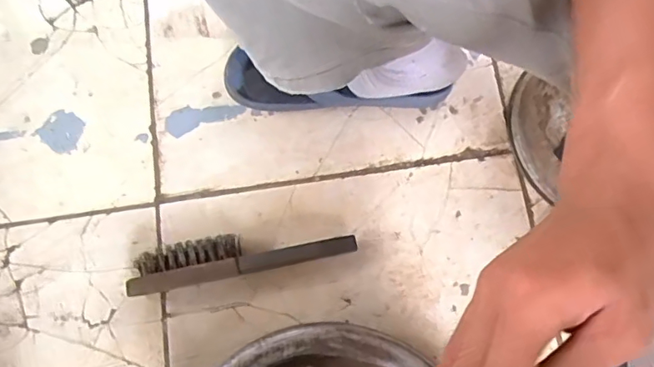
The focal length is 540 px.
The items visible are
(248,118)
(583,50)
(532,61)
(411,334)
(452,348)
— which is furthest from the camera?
(248,118)

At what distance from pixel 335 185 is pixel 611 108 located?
0.365m

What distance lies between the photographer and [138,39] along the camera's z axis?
2.086 ft

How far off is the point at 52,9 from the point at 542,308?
65.0 cm

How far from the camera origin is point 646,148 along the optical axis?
0.801ft

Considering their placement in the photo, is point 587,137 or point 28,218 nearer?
point 587,137

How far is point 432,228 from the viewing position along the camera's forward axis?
0.579 metres

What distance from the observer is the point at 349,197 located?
0.590 meters

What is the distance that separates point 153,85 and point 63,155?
0.127 m

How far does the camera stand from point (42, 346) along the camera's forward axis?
56.1 centimetres

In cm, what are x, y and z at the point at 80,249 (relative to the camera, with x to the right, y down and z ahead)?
(-26.7, 7.2, 58.2)

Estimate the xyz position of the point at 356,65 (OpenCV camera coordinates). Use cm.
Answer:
(2.5, -9.9, 45.1)

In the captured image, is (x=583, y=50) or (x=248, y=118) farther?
(x=248, y=118)

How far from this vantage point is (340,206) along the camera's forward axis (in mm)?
588

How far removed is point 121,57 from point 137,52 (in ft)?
0.062

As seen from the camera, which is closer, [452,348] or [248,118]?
[452,348]

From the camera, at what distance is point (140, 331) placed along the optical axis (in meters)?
0.562

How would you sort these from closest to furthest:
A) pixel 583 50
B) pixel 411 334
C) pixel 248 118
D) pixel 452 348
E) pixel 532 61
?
1. pixel 452 348
2. pixel 583 50
3. pixel 532 61
4. pixel 411 334
5. pixel 248 118

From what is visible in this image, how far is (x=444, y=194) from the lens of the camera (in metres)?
0.588

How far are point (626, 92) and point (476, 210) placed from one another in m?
0.342

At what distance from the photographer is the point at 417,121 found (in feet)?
2.005

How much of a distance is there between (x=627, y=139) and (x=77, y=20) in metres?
0.614

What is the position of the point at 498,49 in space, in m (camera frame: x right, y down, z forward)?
(0.118, -0.092, 0.370)
